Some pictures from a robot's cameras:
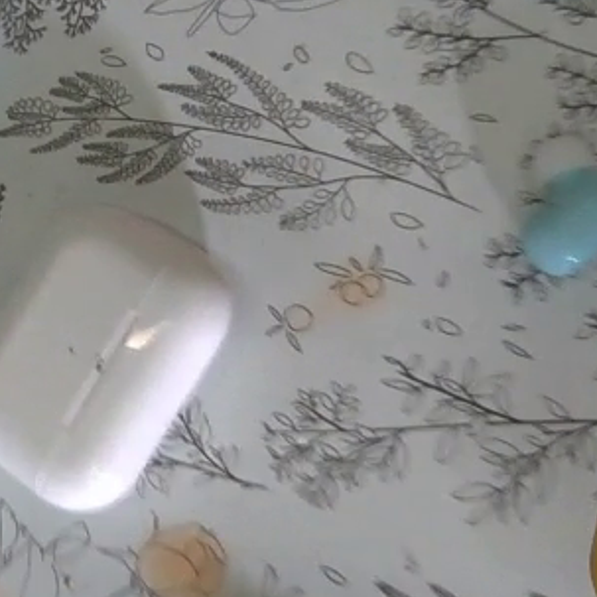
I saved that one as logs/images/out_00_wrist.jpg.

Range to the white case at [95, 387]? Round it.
Around 15 centimetres.

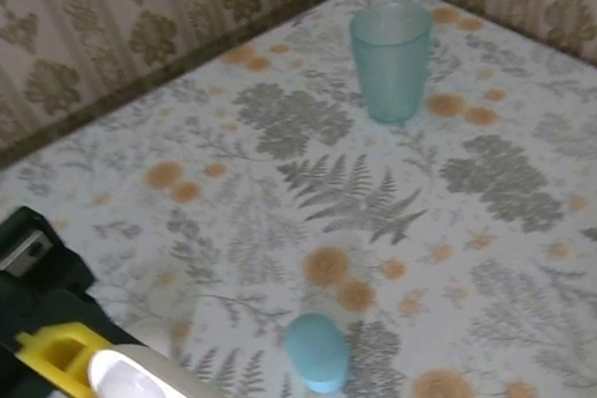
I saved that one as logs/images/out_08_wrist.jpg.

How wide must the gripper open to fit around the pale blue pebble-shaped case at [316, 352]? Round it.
Approximately 4 centimetres.

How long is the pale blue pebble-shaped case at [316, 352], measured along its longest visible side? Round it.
Around 6 centimetres long.

